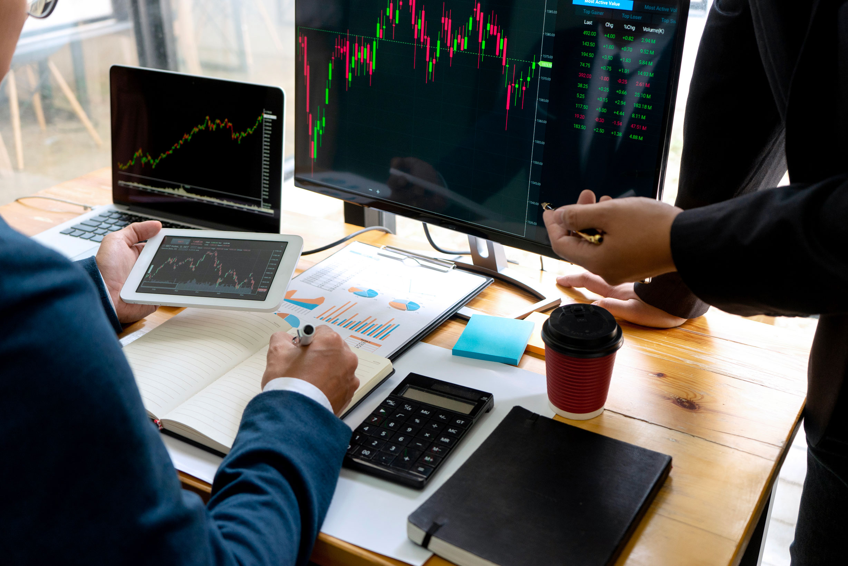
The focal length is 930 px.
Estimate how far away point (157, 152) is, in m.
1.30
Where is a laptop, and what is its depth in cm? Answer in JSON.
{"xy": [185, 157], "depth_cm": 128.6}
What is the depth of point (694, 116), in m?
0.98
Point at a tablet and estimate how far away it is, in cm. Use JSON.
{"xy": [214, 269], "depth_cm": 105.9}
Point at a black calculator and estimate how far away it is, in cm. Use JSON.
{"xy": [415, 429], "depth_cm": 87.3}
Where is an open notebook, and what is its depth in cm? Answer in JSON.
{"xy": [215, 371], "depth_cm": 96.3}
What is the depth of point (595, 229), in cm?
84.4
